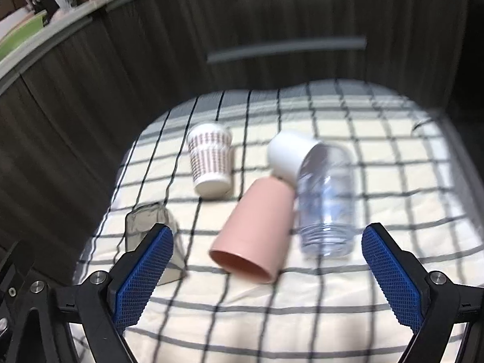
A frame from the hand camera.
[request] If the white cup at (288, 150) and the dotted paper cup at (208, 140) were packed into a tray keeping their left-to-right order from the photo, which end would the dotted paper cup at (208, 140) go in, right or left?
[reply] left
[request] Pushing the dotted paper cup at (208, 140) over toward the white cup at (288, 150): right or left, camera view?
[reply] right
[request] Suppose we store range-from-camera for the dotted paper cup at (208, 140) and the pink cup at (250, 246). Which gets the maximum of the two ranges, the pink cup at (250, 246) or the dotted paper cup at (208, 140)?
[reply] the dotted paper cup
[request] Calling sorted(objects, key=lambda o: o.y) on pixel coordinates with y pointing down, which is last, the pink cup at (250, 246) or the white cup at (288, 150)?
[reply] the pink cup
